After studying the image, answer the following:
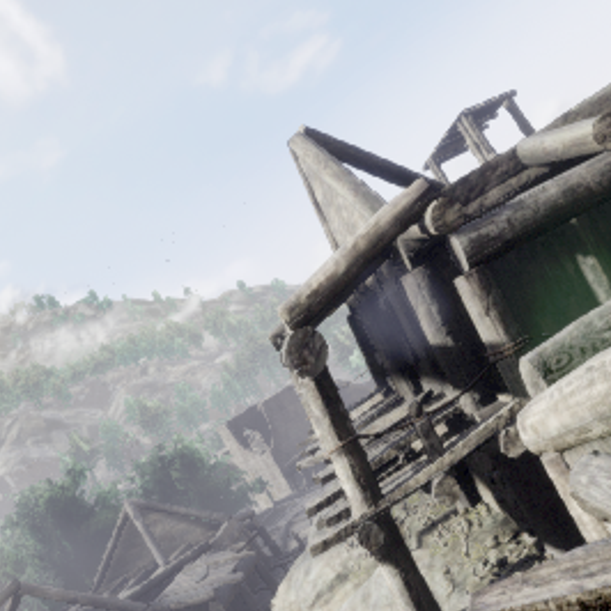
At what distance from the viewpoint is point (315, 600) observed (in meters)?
17.7

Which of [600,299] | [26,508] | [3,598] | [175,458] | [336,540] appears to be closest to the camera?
[336,540]

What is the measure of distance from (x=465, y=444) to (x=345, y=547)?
1006 centimetres

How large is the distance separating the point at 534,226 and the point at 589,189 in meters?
0.78

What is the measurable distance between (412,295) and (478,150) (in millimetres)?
17080

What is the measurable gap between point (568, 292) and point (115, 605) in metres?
20.9

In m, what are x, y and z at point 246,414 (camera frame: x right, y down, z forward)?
(-5.98, 10.85, 71.93)

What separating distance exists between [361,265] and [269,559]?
31.3m

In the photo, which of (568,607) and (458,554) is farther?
(458,554)

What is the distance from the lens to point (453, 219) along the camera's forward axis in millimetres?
9114

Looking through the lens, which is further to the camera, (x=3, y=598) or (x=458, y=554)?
(x=3, y=598)

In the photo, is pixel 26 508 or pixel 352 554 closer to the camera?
pixel 352 554

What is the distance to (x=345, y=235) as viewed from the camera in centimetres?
1659

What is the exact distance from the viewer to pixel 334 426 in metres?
9.00

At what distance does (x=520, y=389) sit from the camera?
8.83m

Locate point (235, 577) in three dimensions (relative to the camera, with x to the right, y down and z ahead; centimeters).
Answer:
(-255, 965, 2575)

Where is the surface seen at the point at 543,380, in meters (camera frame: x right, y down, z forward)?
(1.63, 0.53, 5.21)

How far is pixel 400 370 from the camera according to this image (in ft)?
50.6

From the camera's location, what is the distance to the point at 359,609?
14229 mm

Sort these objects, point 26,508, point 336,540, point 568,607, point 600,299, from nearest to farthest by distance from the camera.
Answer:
1. point 568,607
2. point 336,540
3. point 600,299
4. point 26,508

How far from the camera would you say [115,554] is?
3598cm

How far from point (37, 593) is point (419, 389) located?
1846 cm

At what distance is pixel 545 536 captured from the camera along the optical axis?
35.2 feet
